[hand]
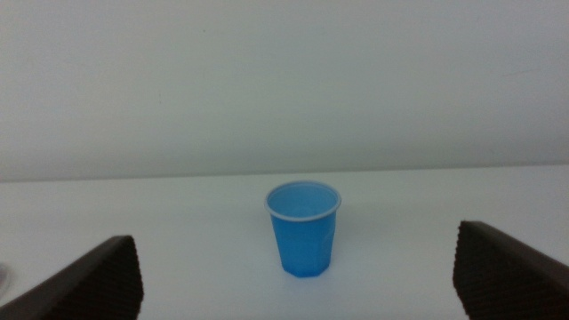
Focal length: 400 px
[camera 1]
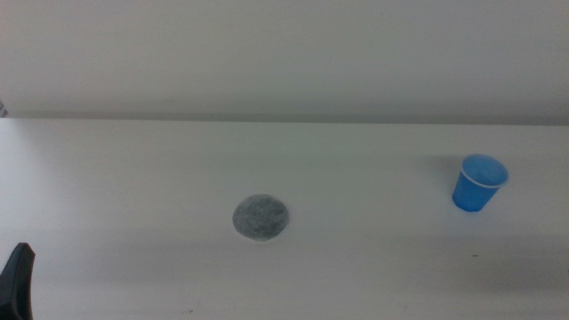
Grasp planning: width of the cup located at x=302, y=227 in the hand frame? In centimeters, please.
5.7
